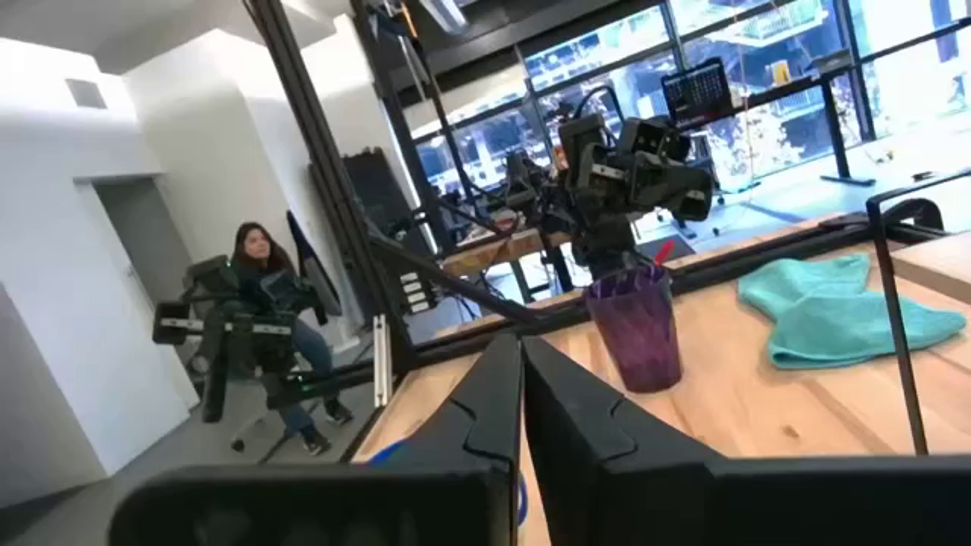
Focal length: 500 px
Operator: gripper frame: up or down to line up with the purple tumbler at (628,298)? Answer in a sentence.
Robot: In the gripper frame, pointing straight at the purple tumbler at (628,298) requires the gripper to move down.
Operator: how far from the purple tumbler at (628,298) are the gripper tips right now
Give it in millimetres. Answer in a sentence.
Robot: The purple tumbler at (628,298) lies roughly 394 millimetres from the fingertips.
